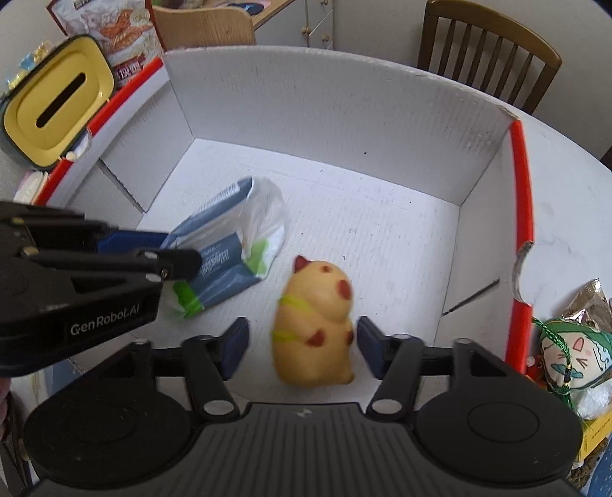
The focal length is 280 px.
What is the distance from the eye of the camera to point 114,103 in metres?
0.15

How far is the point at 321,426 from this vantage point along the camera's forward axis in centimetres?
5.0

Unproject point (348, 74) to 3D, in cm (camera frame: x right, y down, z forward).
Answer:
(2.9, -11.5, 15.6)

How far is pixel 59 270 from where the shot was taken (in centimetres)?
7.2

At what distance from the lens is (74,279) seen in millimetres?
72

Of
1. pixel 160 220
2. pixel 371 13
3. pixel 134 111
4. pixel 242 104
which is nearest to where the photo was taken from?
pixel 134 111

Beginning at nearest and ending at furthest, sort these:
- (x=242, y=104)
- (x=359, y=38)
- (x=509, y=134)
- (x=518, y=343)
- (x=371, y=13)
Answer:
(x=518, y=343) → (x=509, y=134) → (x=242, y=104) → (x=371, y=13) → (x=359, y=38)

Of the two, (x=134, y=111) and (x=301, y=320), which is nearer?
(x=301, y=320)

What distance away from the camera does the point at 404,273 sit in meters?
0.20

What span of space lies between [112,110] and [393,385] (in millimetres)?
232

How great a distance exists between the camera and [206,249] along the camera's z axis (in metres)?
0.17

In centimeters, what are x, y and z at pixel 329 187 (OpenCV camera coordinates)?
(2.3, -5.5, 23.1)

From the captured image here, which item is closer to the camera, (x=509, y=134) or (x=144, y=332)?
(x=509, y=134)

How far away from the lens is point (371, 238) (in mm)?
211

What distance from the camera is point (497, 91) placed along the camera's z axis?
66.0 centimetres

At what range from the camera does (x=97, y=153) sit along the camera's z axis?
156 millimetres

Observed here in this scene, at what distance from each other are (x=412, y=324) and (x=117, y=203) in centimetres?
24.4

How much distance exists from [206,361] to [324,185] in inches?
7.28

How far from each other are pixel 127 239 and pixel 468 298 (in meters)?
0.20

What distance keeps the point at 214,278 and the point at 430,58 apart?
0.90 m

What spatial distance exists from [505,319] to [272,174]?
0.21 m

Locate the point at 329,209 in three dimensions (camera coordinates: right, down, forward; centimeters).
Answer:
(2.1, -3.5, 22.3)

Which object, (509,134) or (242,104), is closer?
(509,134)
